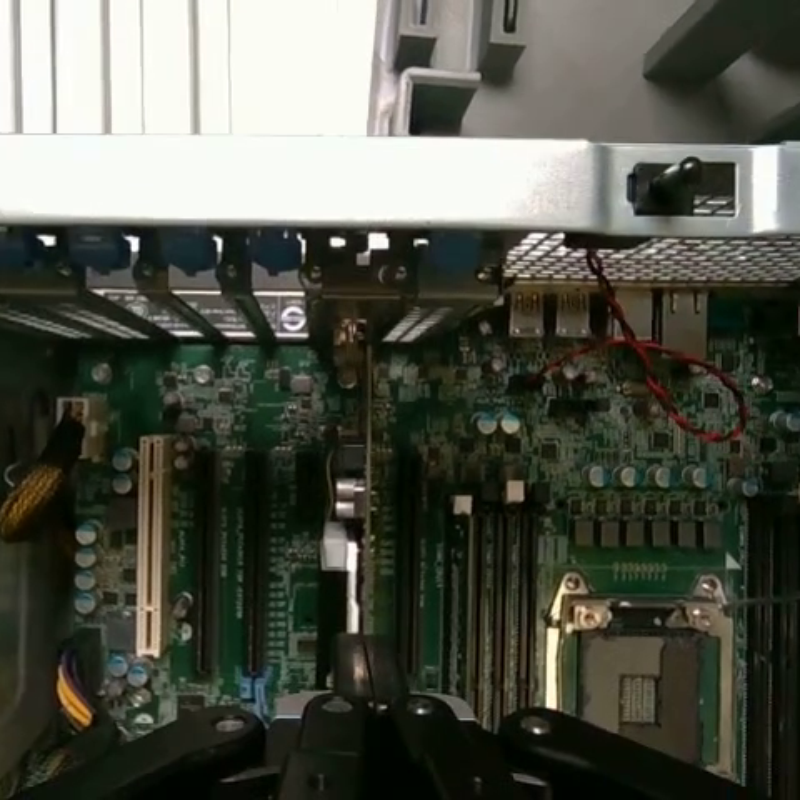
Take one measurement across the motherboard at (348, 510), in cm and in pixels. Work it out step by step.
True span ≈ 27.7 cm
Edge pixels: (79, 493), (754, 538)
Span in the image = √((754 − 79)² + (538 − 493)²) = 676 px
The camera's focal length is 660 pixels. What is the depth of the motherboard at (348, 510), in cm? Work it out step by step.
Distance = focal length × true span ÷ span in the image = 660 × 27.7 ÷ 676 = 27.0 cm
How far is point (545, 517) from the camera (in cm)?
26.6
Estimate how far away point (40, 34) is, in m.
0.288
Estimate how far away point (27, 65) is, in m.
0.288
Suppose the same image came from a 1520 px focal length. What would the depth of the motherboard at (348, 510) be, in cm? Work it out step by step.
Distance = focal length × true span ÷ span in the image = 1520 × 27.7 ÷ 676 = 62.3 cm
